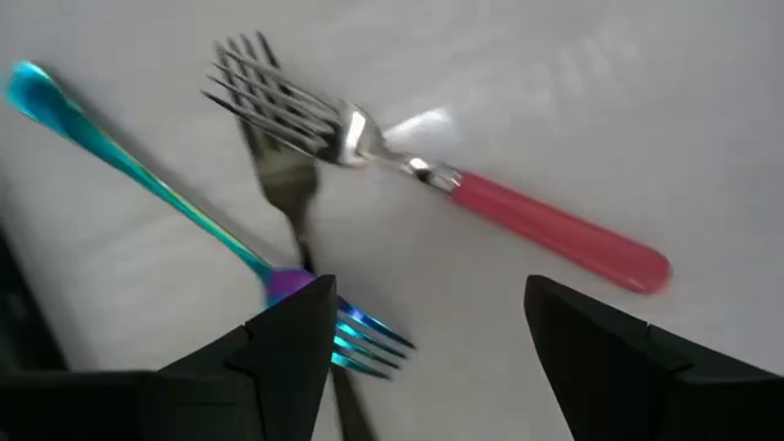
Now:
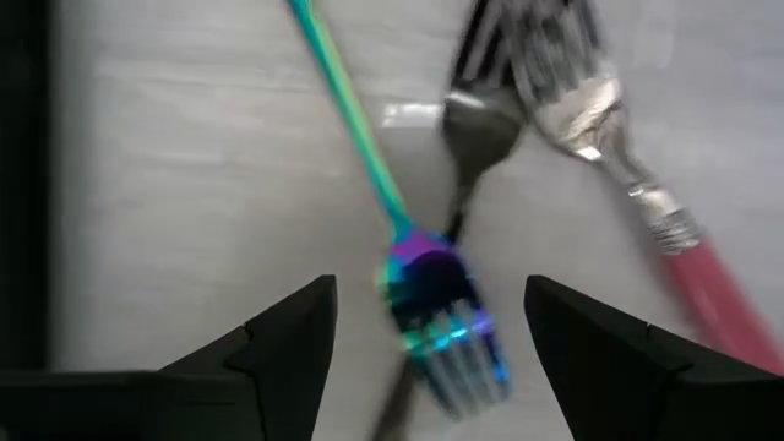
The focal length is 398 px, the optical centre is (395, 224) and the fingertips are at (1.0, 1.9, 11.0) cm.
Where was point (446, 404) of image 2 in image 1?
[378, 375]
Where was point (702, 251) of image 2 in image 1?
[471, 181]
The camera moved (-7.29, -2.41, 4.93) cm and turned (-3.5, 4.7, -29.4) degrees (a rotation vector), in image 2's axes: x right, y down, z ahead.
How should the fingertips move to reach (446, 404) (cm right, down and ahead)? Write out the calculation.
Match in image 1: (378, 375)
Lens distortion: small
With the camera's turn undone = (378, 375) rotated by (3.5, -4.7, 29.4) degrees = (281, 315)
Parallax in x = 281 - 446 = -165 px
Pixels from centre = 281 - 395 = -114 px
Depth = (focal length * move right - pixels from centre * move ahead) / parallax = (398 * (-7.29) - (-114) * 4.93) / (-165) = (-2901.42 - (-562.02)) / (-165) = -2339.4 / (-165) = 14.2 cm
Right of the camera = (x - centre x) * depth / focal length = (446 - 395) * 14.2 / 398 = 1.8 cm
Down from the camera = (y - centre y) * depth / focal length = (404 - 224) * 14.2 / 398 = 6.4 cm
Offset = (right, down, depth) - fingertips = (1.8, 6.4, 14.2) - (1.0, 1.9, 11.0) = (0.8, 4.5, 3.2) cm
Would closing now pinch that exact spot? no
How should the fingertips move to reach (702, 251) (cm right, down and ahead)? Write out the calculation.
Match in image 1: (471, 181)
Lens distortion: small
With the camera's turn undone = (471, 181) rotated by (3.5, -4.7, 29.4) degrees = (457, 193)
Parallax in x = 457 - 702 = -245 px
Pixels from centre = 457 - 395 = 62 px
Depth = (focal length * move right - pixels from centre * move ahead) / parallax = (398 * (-7.29) - 62 * 4.93) / (-245) = (-2901.42 - 305.66) / (-245) = -3207.08 / (-245) = 13.1 cm
Right of the camera ≈ 10.3 cm
Down from the camera ≈ 0.9 cm
Offset = (right, down, depth) - fingertips = (10.3, 0.9, 13.1) - (1.0, 1.9, 11.0) = (9.3, -1.0, 2.1) cm
Would closing now pinch that exact spot? no
